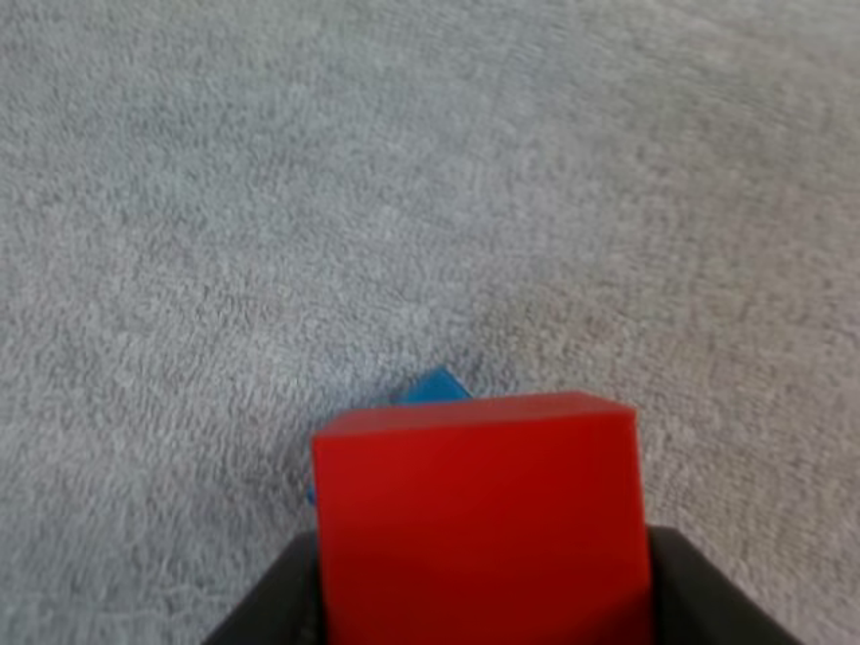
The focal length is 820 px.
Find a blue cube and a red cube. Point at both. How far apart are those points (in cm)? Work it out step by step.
Blue cube: pixel (433, 390), depth ≈ 17.6 cm
Red cube: pixel (479, 516), depth ≈ 9.4 cm
Offset across the image ≈ 1.1 cm
Depth offset = 17.6 - 9.4 = 8.2 cm
Straight-line distance = √(offset across the image² + depth offset²) = √(1.1² + 8.2²) = 8.3 cm
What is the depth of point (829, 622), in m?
0.192
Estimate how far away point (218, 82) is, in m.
0.212
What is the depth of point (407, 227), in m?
0.213
